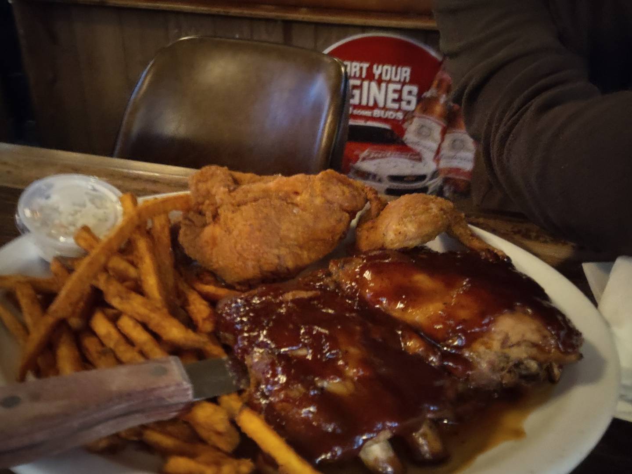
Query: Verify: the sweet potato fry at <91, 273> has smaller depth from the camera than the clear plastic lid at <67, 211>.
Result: Yes.
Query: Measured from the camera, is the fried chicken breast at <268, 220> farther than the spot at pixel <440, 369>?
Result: Yes.
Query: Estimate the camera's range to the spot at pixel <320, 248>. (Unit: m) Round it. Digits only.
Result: 0.47
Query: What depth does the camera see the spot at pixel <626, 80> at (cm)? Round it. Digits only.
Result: 62
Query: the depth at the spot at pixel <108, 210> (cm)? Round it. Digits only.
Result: 49
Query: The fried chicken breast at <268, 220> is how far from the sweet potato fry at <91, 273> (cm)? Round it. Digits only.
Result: 11
